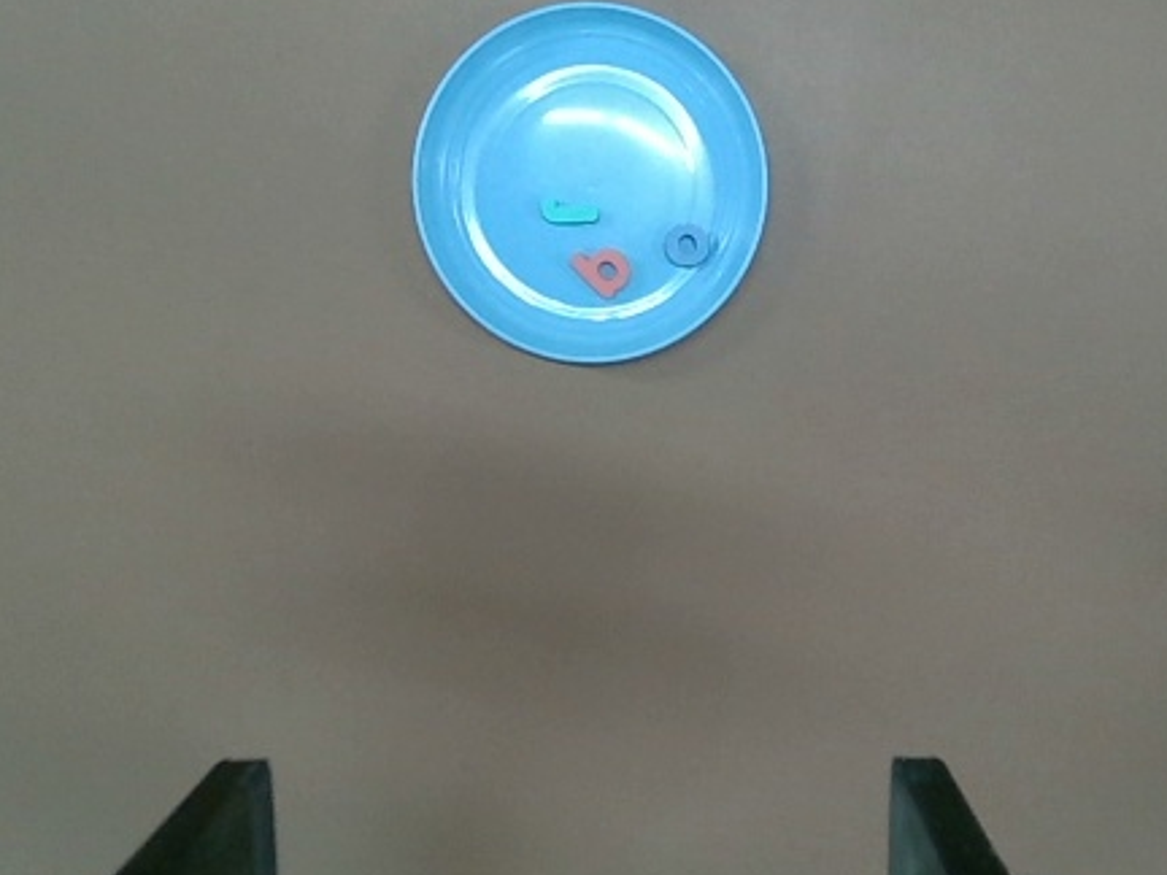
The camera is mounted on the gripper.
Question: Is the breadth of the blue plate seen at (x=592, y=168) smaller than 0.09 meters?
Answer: no

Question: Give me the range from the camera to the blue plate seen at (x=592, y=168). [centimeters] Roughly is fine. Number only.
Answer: 60

